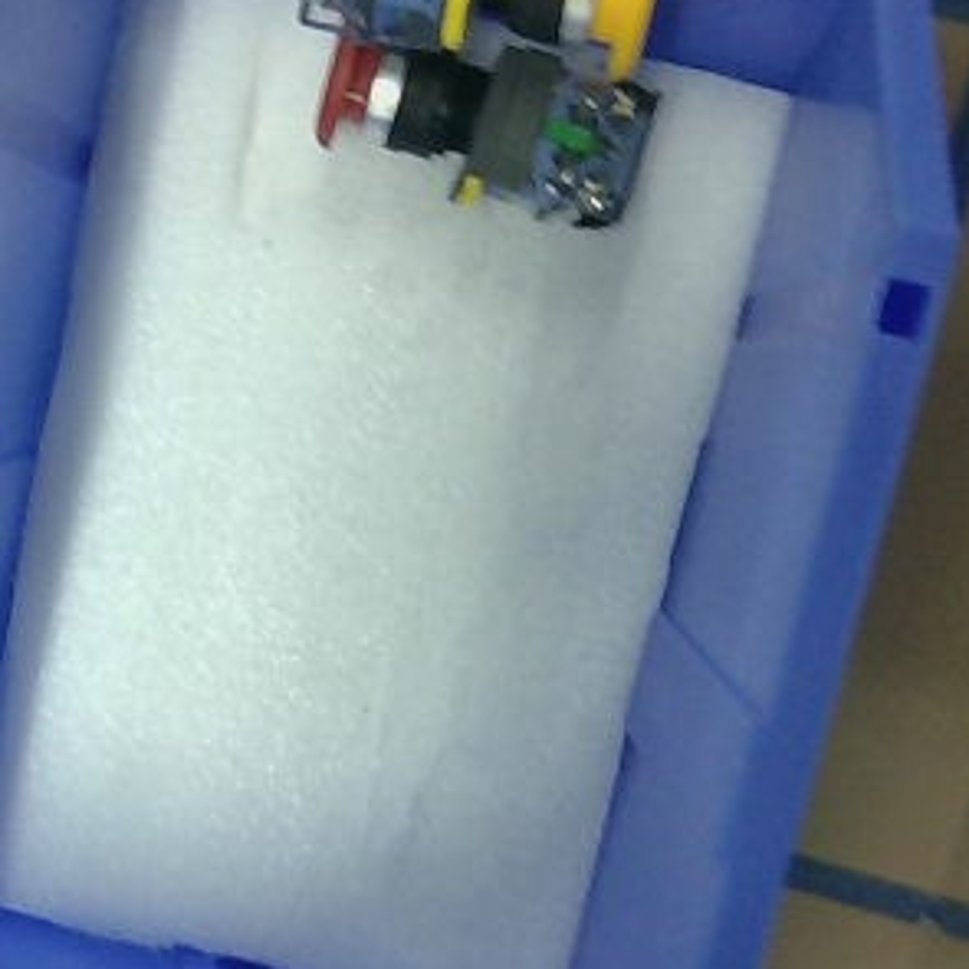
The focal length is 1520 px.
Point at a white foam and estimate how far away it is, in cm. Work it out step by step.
Pixel: (376, 435)
Edges: (241, 955), (431, 166)
Size in pixels = √((431 - 241)² + (955 - 166)²) = 812 px
True size ≈ 21.7 cm
Distance from the camera = focal length · true size / size in pixels = 1520 · 21.7 / 812 = 40.6 cm
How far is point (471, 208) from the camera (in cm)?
38.8
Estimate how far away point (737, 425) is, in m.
0.365
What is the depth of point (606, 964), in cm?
37.2
